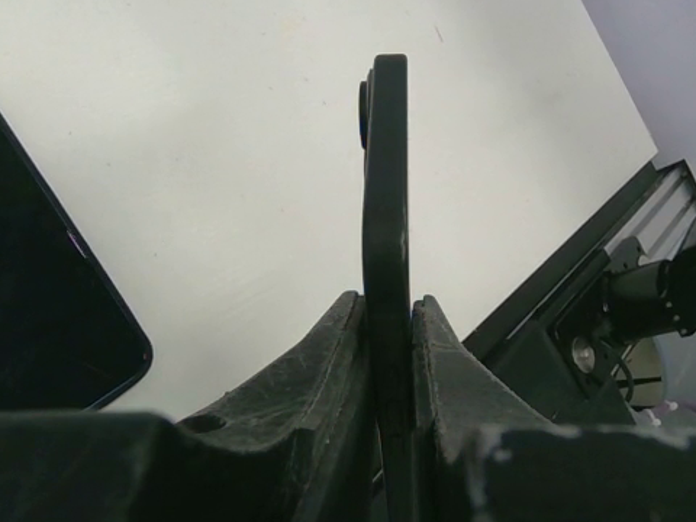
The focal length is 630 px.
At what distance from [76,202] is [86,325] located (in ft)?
0.199

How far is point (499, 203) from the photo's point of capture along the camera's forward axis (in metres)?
0.505

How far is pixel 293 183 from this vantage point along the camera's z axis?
387 mm

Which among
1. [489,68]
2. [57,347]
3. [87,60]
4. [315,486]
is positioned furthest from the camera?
[489,68]

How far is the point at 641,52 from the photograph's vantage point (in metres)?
0.728

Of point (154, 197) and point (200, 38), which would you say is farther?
point (200, 38)

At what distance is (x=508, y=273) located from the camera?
1.601 feet

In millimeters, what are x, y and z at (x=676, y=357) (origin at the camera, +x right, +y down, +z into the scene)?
(335, 99, 612)

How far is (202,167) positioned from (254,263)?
2.34 inches

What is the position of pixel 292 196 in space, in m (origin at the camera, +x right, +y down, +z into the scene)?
(-0.033, -0.039, 0.383)

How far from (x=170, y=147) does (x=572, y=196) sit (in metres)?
0.388

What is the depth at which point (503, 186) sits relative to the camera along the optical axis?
51.6 cm

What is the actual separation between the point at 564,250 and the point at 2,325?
433mm

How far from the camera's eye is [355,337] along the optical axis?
0.375 ft

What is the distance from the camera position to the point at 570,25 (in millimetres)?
676

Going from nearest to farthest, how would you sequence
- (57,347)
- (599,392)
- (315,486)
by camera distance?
(315,486) < (57,347) < (599,392)

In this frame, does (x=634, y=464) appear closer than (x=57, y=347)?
Yes

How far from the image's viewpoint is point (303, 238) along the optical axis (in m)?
0.380

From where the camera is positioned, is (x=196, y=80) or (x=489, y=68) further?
(x=489, y=68)

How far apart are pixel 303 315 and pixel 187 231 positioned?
0.080 metres

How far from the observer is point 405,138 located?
0.398 ft

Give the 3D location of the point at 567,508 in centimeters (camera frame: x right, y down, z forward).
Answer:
(1.1, 1.2, 3.0)

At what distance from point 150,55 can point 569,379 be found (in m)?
0.377
